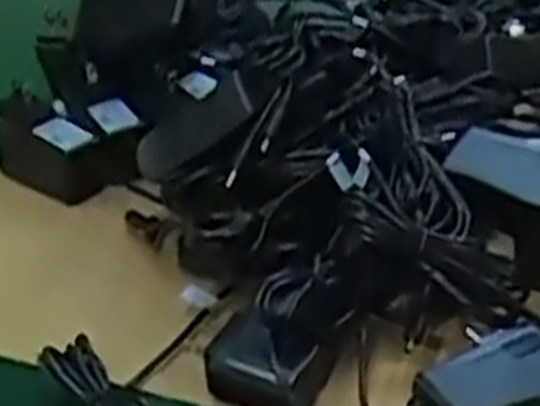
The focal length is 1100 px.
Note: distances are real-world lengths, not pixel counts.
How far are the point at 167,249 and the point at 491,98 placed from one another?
199 mm

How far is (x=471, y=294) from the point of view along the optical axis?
0.488 metres

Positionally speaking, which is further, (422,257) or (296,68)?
(296,68)

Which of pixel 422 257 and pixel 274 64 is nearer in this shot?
pixel 422 257

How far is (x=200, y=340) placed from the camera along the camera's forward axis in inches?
19.36

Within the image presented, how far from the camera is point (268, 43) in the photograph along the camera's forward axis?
0.605 m

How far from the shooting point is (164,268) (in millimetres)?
577

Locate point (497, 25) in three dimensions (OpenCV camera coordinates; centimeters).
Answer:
(15.9, -12.3, 76.6)

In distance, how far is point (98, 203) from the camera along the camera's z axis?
619 mm

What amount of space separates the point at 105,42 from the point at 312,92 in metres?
0.143

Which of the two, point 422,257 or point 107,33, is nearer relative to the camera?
point 422,257

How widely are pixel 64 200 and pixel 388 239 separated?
0.219 metres

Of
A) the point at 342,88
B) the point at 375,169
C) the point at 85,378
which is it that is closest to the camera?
the point at 85,378

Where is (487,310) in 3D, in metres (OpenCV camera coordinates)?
(0.098, 0.048, 0.490)

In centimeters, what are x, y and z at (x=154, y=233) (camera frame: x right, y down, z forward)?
(-6.1, 1.6, 59.2)

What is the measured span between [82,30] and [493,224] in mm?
280

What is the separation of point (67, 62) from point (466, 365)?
1.115 feet

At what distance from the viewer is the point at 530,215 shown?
0.510 meters

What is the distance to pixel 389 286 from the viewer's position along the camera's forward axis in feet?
1.677

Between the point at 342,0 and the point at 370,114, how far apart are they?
0.847 ft

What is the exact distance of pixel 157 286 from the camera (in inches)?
22.72

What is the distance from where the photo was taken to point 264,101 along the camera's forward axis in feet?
1.860

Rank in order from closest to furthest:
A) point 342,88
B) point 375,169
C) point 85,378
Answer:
point 85,378 < point 375,169 < point 342,88
